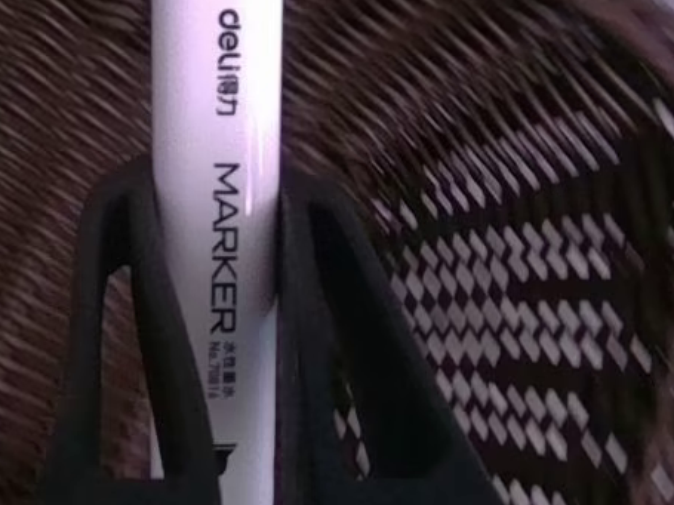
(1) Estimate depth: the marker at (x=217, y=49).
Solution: 11.5 cm
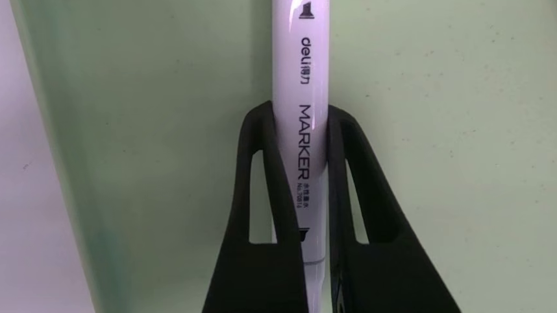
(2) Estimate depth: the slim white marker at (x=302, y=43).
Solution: 14.1 cm
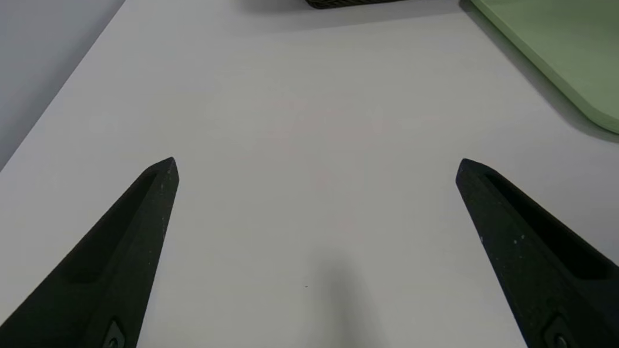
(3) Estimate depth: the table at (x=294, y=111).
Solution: 30.0 cm
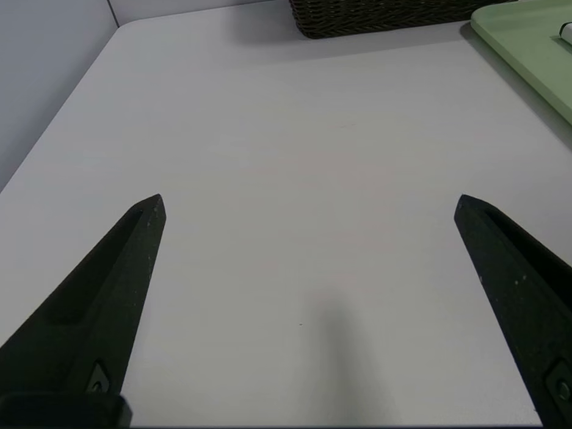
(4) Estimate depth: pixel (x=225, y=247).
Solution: 23.5 cm
